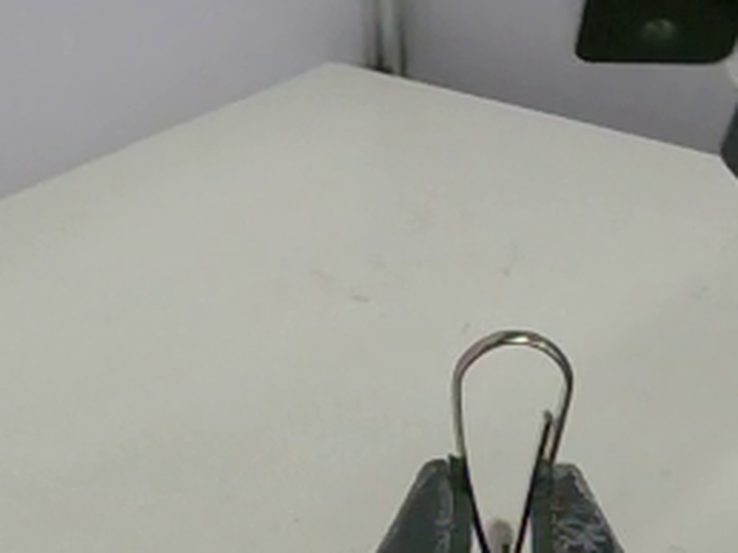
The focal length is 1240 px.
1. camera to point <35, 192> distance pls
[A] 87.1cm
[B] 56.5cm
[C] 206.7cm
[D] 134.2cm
A
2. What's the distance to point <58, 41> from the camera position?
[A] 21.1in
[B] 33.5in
B
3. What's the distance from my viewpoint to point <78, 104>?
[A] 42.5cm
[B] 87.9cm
B
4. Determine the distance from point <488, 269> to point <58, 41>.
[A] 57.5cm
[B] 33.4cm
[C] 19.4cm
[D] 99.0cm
B
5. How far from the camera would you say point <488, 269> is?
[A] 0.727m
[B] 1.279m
A
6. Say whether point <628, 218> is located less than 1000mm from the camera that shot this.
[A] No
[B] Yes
B
